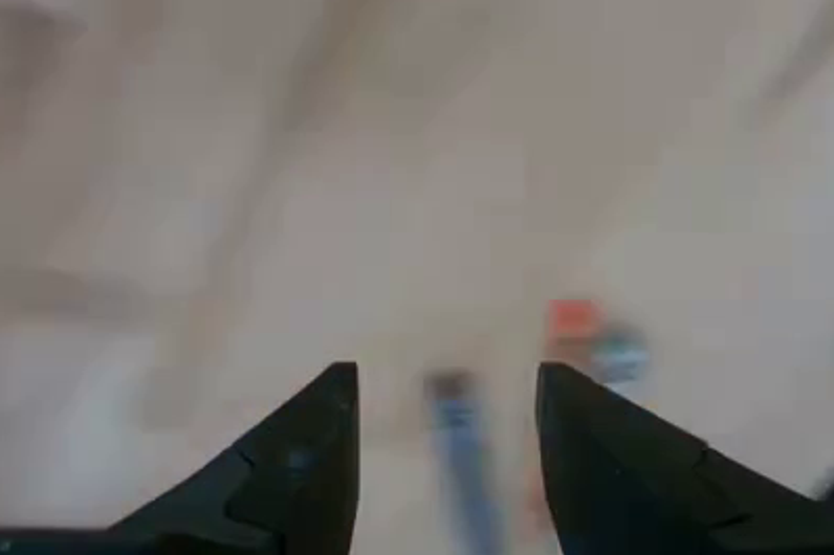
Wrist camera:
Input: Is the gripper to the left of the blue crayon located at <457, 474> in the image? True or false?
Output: true
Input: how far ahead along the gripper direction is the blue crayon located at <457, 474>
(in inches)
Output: ~3.4 in
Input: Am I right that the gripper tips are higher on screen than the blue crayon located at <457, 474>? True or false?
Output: true
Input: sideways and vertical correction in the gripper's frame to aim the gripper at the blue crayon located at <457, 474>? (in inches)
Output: right 0.4 in and down 3.1 in
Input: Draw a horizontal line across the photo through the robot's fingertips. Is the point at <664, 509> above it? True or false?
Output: false
